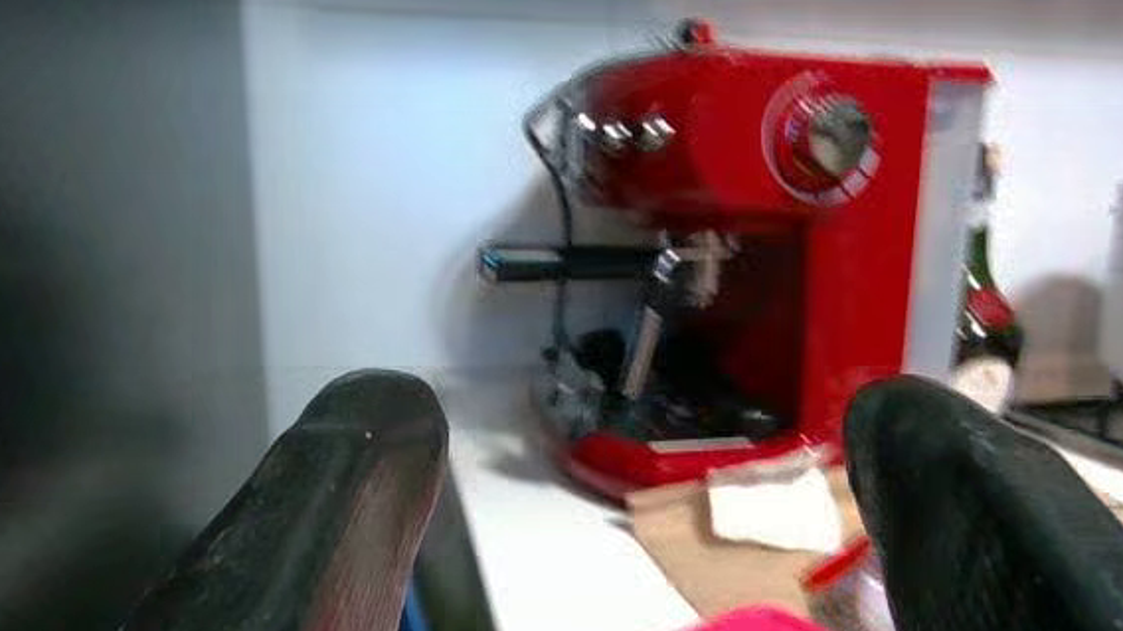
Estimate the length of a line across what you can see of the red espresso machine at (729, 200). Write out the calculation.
Actual size ≈ 24.8 cm
Edge pixels: (692, 477), (750, 49)
Size in pixels = √((750 − 692)² + (477 − 49)²) = 432 px
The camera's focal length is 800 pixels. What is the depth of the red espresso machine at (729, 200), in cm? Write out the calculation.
Depth = focal length × actual size / size in pixels = 800 × 24.8 / 432 = 45.9 cm
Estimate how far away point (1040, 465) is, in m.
0.072
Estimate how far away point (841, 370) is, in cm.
49.9
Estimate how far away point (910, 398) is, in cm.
8.9
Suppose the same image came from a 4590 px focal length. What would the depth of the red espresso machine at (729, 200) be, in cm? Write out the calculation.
Depth = focal length × actual size / size in pixels = 4590 × 24.8 / 432 = 263.5 cm
